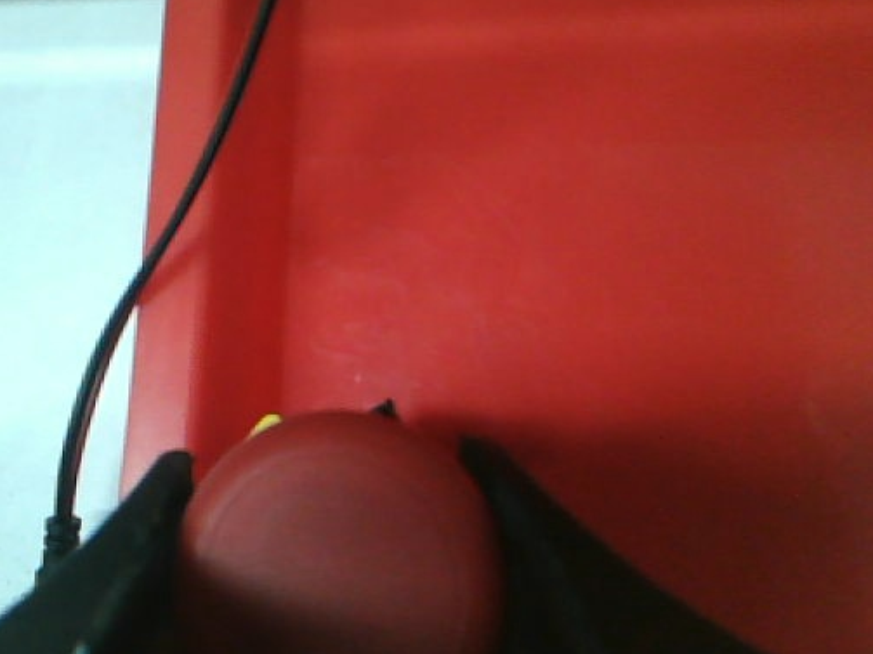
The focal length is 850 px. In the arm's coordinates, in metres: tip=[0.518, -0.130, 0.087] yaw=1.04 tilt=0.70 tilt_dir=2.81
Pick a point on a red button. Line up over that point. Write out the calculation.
Red button: at (341, 561)
Where the gripper would land: (336, 512)
Gap right in the picture: about 0.004 m
Gap up in the picture: about -0.007 m
Picture right, in the arm's axes = (cos(yaw), sin(yaw)) = (cos(1.04), sin(1.04)) = (0.506, 0.862)
Picture up, in the arm's axes = (-sin(yaw), cos(yaw)) = (-0.862, 0.506)
Move = gap right * picture right + gap up * picture up = 0.004 * (0.506, 0.862) + (-0.007) * (-0.862, 0.506) = (0.008, 0.000) m
New position = tip + move = (0.518, -0.130) + (0.008, 0.000) = (0.526, -0.130) m
Distance to move = sqrt(0.008^2 + 0.000^2) = 0.008 m
Lined up before the move (within 0.02 m)? 0.008 < 0.02, so yes
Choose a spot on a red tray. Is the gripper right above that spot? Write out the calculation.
Red tray: at (603, 231)
Where the gripper would land: (336, 512)
Gap right in the picture: about 0.050 m
Gap up in the picture: about 0.059 m
Picture right, in the arm's axes = (cos(yaw), sin(yaw)) = (cos(1.04), sin(1.04)) = (0.506, 0.862)
Picture up, in the arm's axes = (-sin(yaw), cos(yaw)) = (-0.862, 0.506)
Move = gap right * picture right + gap up * picture up = 0.050 * (0.506, 0.862) + 0.059 * (-0.862, 0.506) = (-0.026, 0.073) m
New position = tip + move = (0.518, -0.130) + (-0.026, 0.073) = (0.492, -0.057) m
Distance to move = sqrt((-0.026)^2 + 0.073^2) = 0.077 m
Lined up (within 0.02 m)? 0.077 >= 0.02, so no
